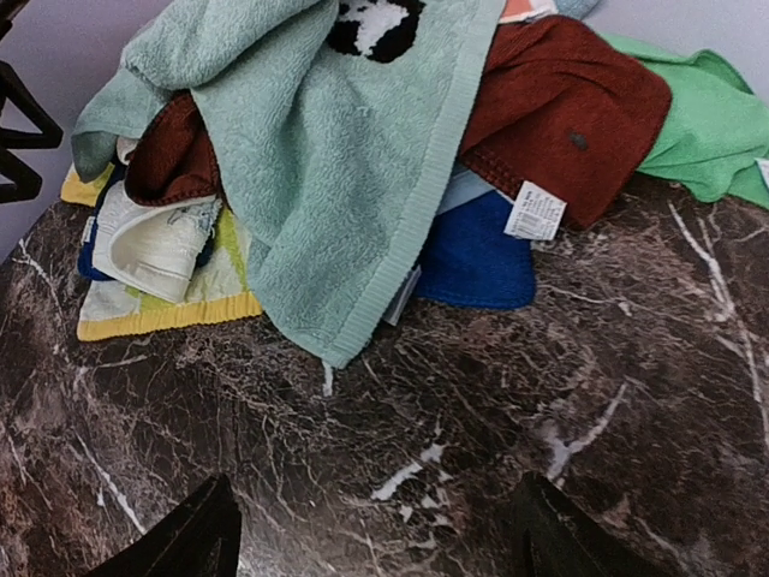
Q: Should the blue towel @ x=478, y=267 go down or up in the frame in order to reach the bright green towel @ x=338, y=143? Format: JSON
A: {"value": "up"}
Q: Versus the bright green towel @ x=338, y=143, is the dark red towel @ x=570, y=113 further right or further left in the image? Format: JSON
A: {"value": "right"}
Q: Keeping the blue towel @ x=478, y=267 where it is, which way must the bright green towel @ x=338, y=143 be moved to reach it, right or left? Format: JSON
A: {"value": "right"}
Q: To get to the blue towel @ x=478, y=267, what vertical direction in the photo does the dark red towel @ x=570, y=113 need to move in? Format: JSON
A: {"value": "down"}
